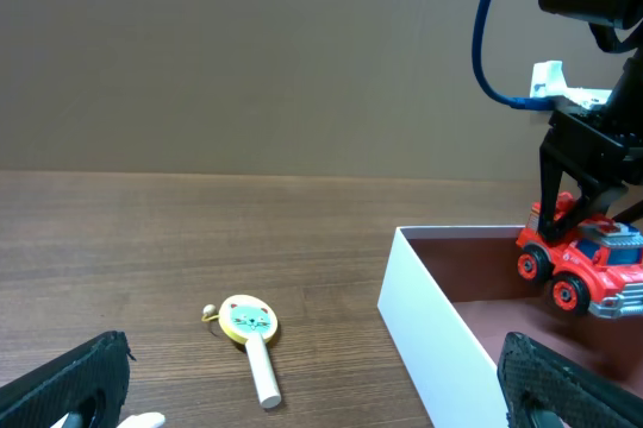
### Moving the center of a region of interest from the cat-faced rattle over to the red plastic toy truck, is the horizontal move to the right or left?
Right

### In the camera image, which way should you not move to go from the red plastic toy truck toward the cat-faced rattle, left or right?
Right

